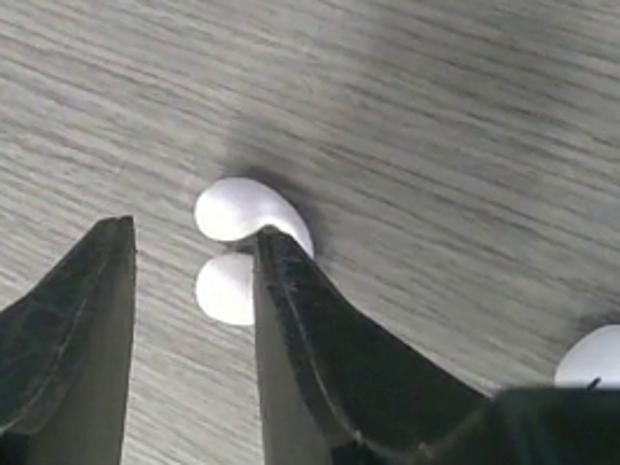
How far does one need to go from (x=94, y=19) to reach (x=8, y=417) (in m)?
0.124

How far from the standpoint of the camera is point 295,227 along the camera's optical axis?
17.5 cm

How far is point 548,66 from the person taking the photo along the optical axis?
153 millimetres

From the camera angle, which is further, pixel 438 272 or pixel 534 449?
pixel 438 272

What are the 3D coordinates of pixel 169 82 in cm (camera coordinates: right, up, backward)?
(-2.8, 3.0, -17.9)

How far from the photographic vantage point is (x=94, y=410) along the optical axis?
4.04 inches

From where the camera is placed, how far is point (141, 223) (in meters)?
0.192

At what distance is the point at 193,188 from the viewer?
0.185 meters

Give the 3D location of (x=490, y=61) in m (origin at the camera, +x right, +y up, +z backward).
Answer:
(0.030, 0.029, -0.156)

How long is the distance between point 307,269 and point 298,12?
0.199 feet

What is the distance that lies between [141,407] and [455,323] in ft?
0.251

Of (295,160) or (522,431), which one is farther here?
(295,160)

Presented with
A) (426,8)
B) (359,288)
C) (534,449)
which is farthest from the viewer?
(359,288)

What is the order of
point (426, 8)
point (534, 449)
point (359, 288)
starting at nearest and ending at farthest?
1. point (534, 449)
2. point (426, 8)
3. point (359, 288)

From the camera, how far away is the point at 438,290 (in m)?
0.173

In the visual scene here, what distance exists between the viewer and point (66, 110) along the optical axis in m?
0.190

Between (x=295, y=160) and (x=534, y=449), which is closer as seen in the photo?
(x=534, y=449)

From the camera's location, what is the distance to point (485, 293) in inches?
6.71

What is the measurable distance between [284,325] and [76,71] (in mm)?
105

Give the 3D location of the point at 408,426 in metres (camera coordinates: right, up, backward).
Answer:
(0.008, -0.015, -0.076)

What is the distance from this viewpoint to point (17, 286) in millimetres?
210

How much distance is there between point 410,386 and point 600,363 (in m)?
0.081

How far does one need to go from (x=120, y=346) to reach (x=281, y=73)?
6.4cm
